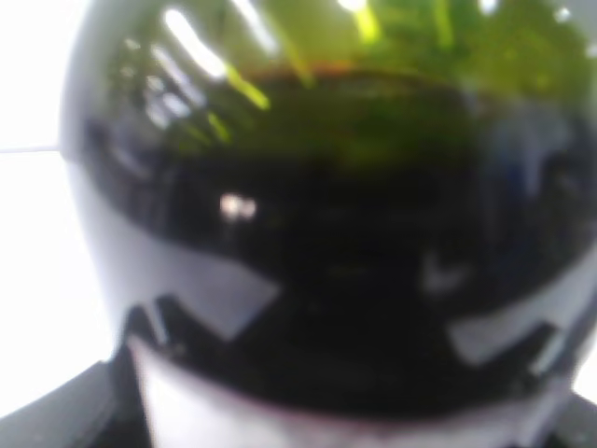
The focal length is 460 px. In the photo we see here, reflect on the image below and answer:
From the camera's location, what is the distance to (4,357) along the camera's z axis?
0.165 metres

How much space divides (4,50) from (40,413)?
29.0 centimetres

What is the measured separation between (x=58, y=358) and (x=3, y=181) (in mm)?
139

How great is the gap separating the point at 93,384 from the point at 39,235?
17.0cm

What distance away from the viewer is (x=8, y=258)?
0.681ft

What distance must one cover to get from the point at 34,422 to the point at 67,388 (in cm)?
1.1

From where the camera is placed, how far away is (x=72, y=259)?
0.210 meters

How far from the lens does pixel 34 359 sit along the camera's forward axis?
16.5 centimetres

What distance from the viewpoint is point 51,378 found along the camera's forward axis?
0.523 ft

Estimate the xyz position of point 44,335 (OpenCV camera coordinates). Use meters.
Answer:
(-0.097, 0.047, 0.174)

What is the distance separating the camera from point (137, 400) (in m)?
0.077

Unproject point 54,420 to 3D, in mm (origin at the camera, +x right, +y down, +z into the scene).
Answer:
(-36, 31, 67)

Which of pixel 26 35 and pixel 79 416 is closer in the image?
pixel 79 416

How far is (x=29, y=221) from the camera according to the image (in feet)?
0.753

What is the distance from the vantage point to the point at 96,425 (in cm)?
6.6

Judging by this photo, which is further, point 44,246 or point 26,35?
point 26,35

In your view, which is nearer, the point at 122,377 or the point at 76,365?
the point at 122,377
